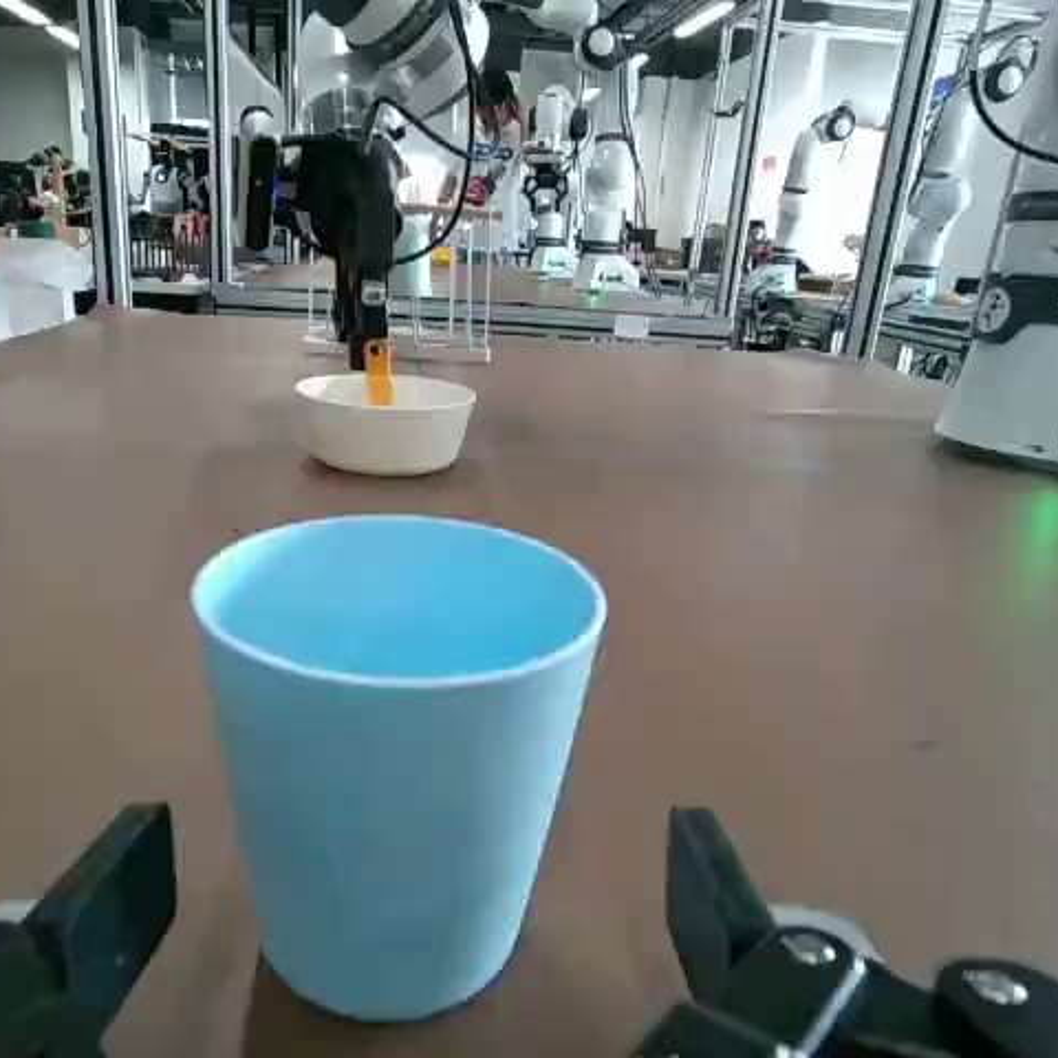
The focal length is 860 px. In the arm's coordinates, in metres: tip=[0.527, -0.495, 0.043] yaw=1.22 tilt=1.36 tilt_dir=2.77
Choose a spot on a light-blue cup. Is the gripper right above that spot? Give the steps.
Light-blue cup: at (402, 662)
Where the gripper would land: (420, 944)
Gap right in the image ≈ -0.009 m
Gap up in the image ≈ 0.048 m
Image right, in the arm's axes = (cos(yaw), sin(yaw)) = (cos(1.22), sin(1.22)) = (0.344, 0.939)
Image up, in the arm's axes = (-sin(yaw), cos(yaw)) = (-0.939, 0.344)
Move = gap right * image right + gap up * image up = -0.009 * (0.344, 0.939) + 0.048 * (-0.939, 0.344) = (-0.048, 0.008) m
Goal = tip + move = (0.527, -0.495) + (-0.048, 0.008) = (0.479, -0.487) m
Distance to move = sqrt((-0.048)^2 + 0.008^2) = 0.049 m
Lined up (within 0.02 m)? 0.049 >= 0.02, so no
